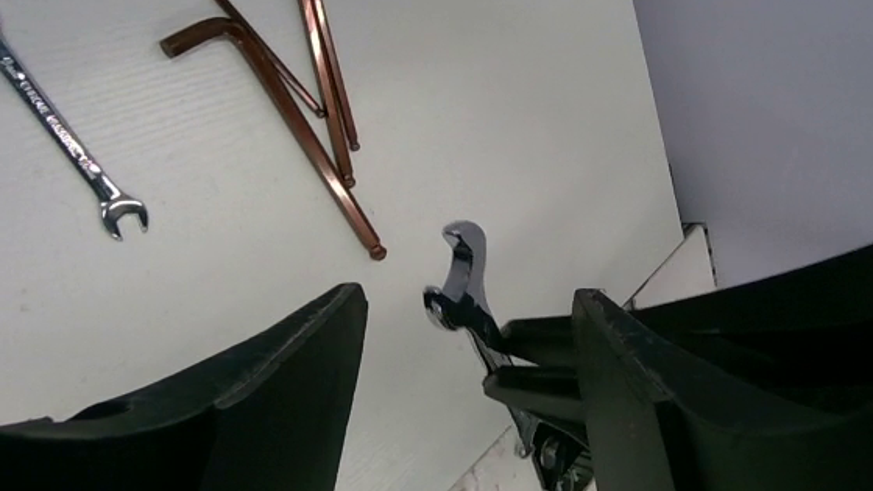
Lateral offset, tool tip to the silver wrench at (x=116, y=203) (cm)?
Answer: Left 17.8 cm
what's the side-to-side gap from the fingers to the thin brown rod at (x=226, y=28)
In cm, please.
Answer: Left 13.8 cm
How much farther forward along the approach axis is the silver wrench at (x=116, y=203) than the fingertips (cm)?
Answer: 11.3 cm
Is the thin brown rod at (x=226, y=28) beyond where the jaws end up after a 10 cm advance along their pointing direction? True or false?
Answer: True
